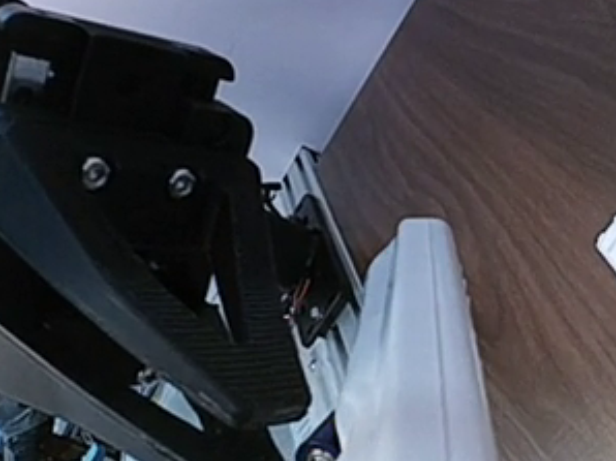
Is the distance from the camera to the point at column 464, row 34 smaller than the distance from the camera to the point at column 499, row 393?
nope
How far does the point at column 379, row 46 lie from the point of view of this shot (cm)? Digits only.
79.0
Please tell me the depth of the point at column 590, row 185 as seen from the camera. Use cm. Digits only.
37.0
